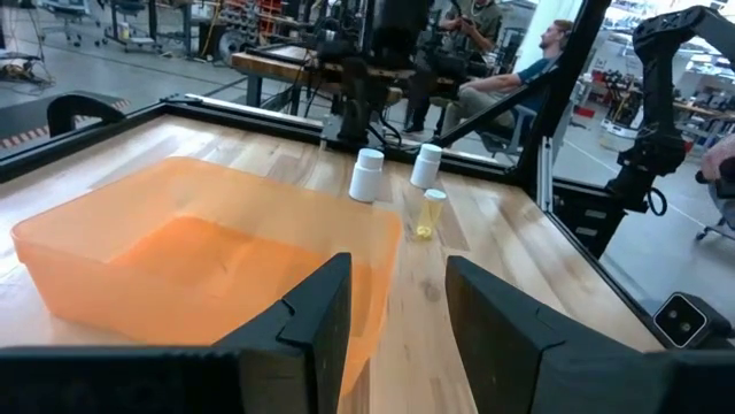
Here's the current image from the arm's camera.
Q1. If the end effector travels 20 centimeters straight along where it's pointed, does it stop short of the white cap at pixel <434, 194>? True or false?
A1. true

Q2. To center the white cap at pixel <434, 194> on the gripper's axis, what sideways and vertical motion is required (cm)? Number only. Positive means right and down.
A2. [+7.2, +9.3]

